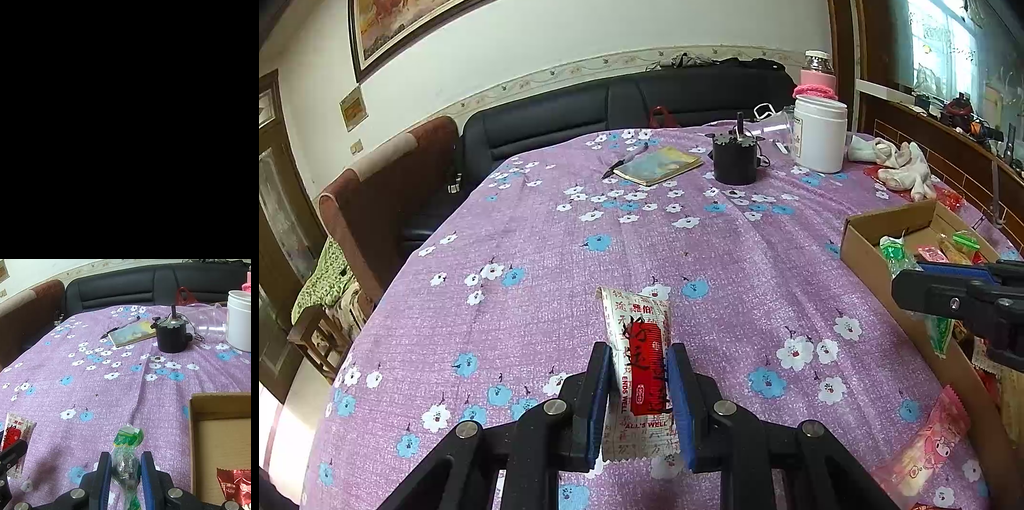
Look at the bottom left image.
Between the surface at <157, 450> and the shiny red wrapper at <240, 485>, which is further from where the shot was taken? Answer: Farther: the surface at <157, 450>
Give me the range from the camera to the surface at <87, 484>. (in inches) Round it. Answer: The camera is 3 in from the surface at <87, 484>.
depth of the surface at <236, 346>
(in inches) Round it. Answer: Somewhere near 12 in.
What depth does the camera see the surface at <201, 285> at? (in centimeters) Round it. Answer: Depth: 111 cm.
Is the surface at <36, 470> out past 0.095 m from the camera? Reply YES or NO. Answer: YES
